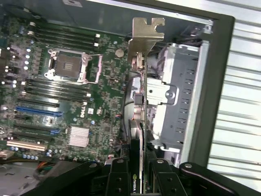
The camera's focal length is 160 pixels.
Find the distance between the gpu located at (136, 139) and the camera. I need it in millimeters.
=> ~138 mm.
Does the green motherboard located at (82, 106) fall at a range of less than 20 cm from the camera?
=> No.
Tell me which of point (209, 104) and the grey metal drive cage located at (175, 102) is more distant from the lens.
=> The grey metal drive cage located at (175, 102).
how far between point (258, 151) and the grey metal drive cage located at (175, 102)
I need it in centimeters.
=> ~26.1 cm.
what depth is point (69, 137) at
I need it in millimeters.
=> ~377 mm.
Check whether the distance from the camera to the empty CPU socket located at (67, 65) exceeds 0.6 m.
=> No.
